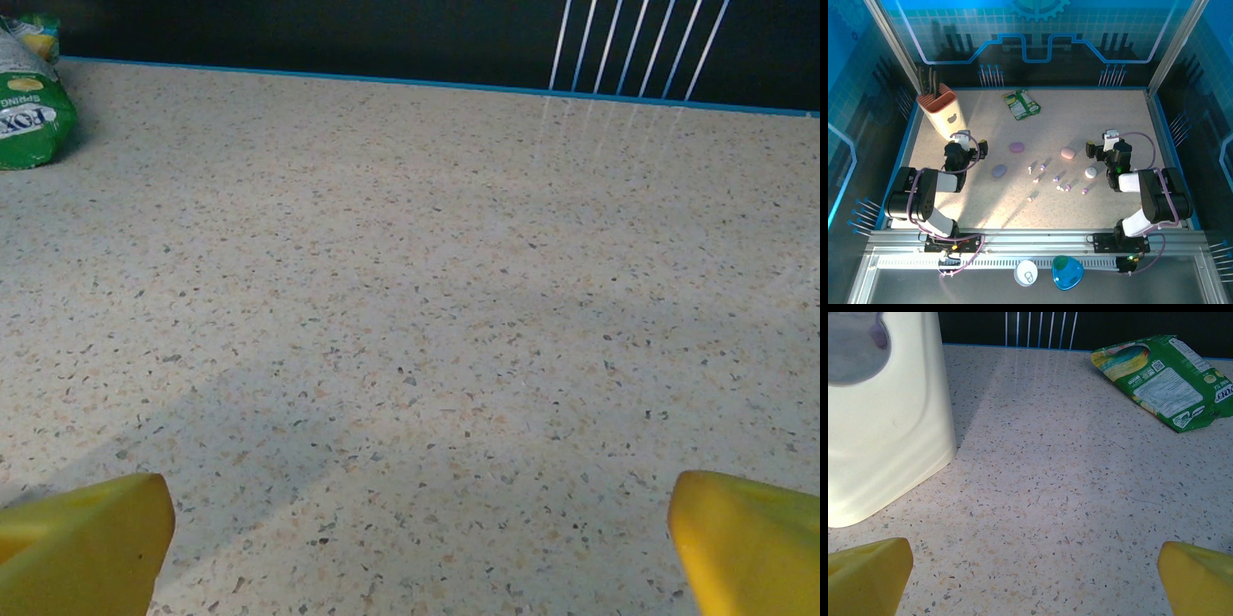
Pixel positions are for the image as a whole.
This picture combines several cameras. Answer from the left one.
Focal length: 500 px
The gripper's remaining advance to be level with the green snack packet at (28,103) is 26.4cm.
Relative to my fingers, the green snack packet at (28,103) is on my left.
